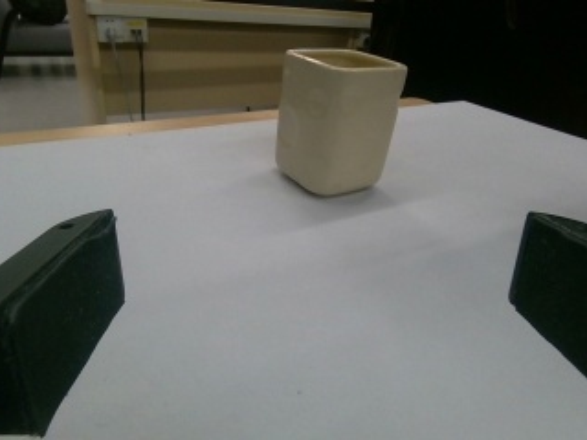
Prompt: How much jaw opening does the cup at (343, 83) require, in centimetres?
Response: 9.7 cm or so.

